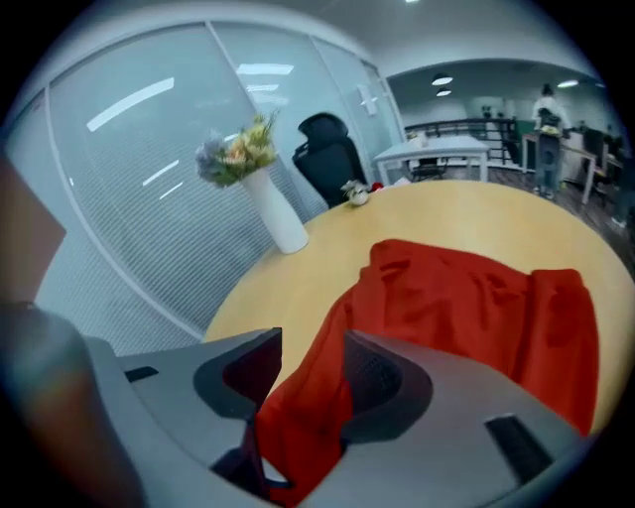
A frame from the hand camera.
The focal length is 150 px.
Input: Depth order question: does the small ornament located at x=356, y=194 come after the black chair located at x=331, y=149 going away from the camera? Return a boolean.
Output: False
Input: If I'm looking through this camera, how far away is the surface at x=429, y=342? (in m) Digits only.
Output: 0.131
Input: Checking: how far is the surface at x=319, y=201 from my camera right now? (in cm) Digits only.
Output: 112.2
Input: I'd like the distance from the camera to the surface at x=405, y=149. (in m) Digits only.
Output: 1.117
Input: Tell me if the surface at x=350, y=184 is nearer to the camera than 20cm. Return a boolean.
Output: False
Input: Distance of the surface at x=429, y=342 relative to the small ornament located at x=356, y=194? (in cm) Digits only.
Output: 45.7
